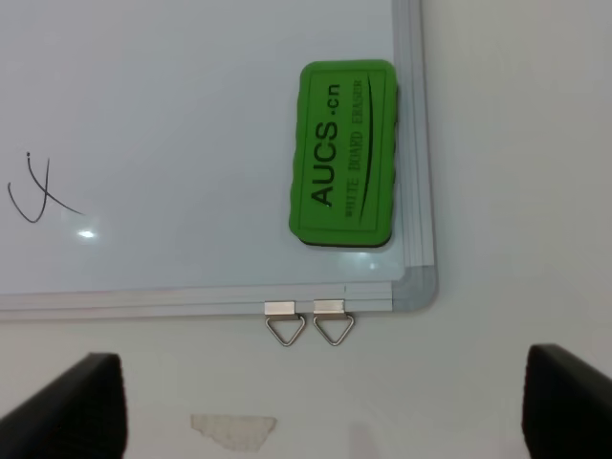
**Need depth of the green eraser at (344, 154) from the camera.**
Looks like 0.331 metres.

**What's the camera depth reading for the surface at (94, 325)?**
I'd estimate 0.375 metres.

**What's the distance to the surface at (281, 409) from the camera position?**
0.344 metres from the camera.

